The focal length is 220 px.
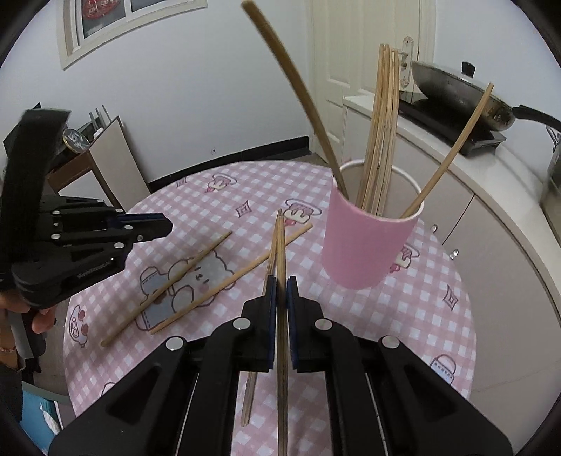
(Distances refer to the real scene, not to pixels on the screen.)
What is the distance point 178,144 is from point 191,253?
55.96 inches

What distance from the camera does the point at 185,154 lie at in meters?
1.45

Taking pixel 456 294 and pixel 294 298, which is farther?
pixel 456 294

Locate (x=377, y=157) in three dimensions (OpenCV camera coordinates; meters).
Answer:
(0.090, -0.065, 0.177)

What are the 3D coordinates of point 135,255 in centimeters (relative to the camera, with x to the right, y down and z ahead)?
(-20.8, 3.9, 26.1)

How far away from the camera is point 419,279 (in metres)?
0.21

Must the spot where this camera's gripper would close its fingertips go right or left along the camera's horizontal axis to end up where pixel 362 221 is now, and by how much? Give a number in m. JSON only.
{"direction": "right", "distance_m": 0.057}

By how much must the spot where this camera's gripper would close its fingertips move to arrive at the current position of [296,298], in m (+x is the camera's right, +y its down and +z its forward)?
(0.007, -0.004, -0.030)

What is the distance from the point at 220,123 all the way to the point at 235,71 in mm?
405

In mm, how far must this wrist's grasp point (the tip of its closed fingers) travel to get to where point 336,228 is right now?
76

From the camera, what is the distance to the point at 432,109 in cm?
34.7

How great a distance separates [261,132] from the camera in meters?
1.56

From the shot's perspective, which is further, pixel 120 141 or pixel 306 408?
pixel 120 141

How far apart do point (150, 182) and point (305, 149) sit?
132.8cm

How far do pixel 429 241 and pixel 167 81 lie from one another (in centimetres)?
154.3

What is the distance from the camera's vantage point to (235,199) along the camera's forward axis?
324mm

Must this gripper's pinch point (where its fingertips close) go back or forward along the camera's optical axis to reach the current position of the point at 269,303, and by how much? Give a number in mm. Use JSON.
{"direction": "back", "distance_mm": 34}

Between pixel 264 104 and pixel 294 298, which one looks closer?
pixel 294 298

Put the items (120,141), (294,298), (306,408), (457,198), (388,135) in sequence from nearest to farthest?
(294,298), (306,408), (388,135), (457,198), (120,141)

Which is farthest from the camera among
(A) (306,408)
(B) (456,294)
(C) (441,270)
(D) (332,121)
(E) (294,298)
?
(D) (332,121)

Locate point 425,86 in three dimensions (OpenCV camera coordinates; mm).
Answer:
(344, -336, 340)

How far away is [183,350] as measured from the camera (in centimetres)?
6.2

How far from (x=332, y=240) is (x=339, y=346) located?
0.435 ft

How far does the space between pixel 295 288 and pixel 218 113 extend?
1545 mm

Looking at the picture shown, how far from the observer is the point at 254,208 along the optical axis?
307 millimetres

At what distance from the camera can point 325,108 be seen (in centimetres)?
134.1

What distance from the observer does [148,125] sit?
116.2 centimetres
